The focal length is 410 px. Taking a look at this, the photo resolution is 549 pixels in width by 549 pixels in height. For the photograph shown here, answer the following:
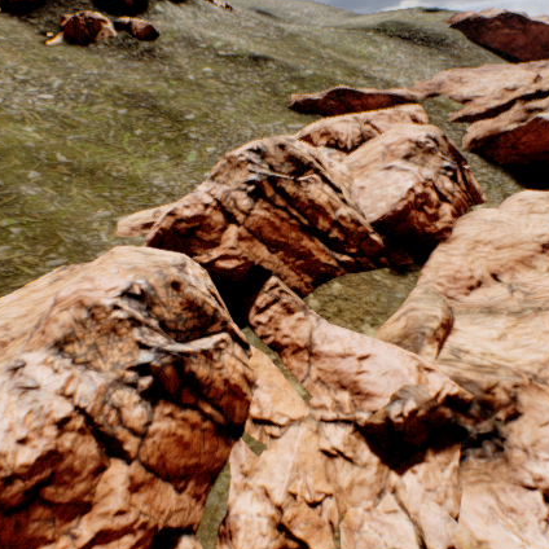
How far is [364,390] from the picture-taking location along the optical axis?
2162 cm

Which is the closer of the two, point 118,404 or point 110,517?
point 110,517

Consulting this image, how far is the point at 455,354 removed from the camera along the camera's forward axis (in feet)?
76.6

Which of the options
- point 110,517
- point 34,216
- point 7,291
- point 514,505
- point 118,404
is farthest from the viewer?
point 34,216

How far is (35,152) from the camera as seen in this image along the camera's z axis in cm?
3653

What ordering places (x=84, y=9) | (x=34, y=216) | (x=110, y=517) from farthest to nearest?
(x=84, y=9)
(x=34, y=216)
(x=110, y=517)

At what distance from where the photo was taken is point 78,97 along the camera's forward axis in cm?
4732

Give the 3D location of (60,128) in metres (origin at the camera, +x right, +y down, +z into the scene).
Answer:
(-20.38, -13.86, 41.09)

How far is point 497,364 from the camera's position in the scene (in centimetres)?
2221

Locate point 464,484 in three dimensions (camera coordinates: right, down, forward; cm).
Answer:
(898, 995, 1886)

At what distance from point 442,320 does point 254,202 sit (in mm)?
14478

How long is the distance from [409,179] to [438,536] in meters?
25.0

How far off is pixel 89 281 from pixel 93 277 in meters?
0.37

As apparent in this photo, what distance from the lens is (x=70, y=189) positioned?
3430 centimetres

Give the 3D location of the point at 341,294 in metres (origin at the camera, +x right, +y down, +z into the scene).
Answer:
(4.72, 1.44, 28.77)

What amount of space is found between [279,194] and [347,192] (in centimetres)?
842

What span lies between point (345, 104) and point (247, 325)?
125 feet

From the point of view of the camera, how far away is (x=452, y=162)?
1417 inches

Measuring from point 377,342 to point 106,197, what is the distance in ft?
80.4

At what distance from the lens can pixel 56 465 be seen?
580 inches

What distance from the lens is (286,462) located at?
62.5 ft

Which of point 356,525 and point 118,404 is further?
point 356,525

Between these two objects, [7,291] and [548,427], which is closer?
[548,427]
